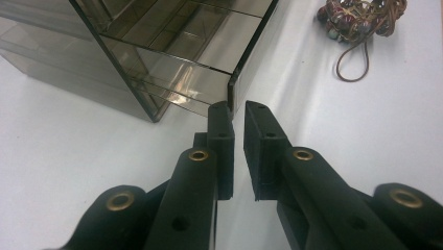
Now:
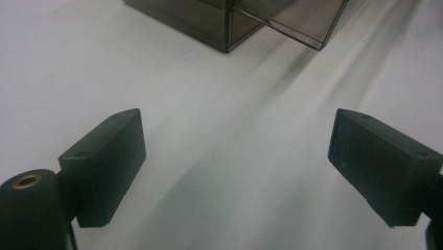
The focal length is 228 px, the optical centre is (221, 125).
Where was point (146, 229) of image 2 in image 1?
out of view
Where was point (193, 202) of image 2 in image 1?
out of view
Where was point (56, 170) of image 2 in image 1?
out of view
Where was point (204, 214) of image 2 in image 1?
out of view
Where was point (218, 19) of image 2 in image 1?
[131, 98]
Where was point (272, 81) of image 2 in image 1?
hidden
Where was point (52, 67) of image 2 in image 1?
out of view
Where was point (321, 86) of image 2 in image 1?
hidden
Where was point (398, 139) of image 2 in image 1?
on the gripper
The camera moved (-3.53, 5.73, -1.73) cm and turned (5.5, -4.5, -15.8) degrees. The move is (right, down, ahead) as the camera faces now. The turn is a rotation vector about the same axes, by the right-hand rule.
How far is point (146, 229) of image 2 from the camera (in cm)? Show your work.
Match in image 1: out of view, so can't triangulate
Depth ≈ 10.2 cm
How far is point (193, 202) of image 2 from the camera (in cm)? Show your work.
Match in image 1: out of view, so can't triangulate
Depth ≈ 10.9 cm
